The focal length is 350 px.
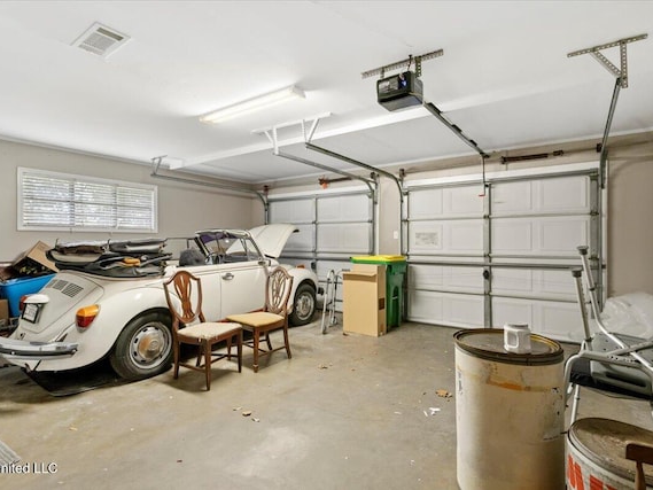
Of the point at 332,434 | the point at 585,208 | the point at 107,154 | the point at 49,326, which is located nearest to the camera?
the point at 332,434

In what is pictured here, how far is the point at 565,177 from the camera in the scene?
4805 millimetres

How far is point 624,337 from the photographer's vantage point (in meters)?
2.22

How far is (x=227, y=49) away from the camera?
2573 mm

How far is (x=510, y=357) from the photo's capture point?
157cm

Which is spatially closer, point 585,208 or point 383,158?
point 585,208

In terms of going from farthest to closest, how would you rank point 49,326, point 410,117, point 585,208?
1. point 585,208
2. point 410,117
3. point 49,326

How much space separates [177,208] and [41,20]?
4.68 meters

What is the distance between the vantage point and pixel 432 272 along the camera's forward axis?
19.2 ft

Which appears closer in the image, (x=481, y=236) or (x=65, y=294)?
(x=65, y=294)

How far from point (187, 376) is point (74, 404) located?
0.92 metres

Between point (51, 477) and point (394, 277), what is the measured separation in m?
4.45

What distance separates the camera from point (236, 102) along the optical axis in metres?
3.55

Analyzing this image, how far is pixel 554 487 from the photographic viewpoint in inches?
63.5

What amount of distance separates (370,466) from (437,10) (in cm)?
279

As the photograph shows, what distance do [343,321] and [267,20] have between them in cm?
413

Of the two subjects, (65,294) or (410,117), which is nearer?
(65,294)

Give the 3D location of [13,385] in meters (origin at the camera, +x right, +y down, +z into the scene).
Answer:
(-2.85, 1.27, 3.14)

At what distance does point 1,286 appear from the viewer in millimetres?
4104

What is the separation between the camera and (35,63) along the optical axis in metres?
2.73

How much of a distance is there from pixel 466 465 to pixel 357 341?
307 centimetres

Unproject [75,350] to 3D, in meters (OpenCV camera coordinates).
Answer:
(-2.08, 0.87, 2.86)

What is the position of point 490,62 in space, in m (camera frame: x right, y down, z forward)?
(1.30, -1.45, 2.77)
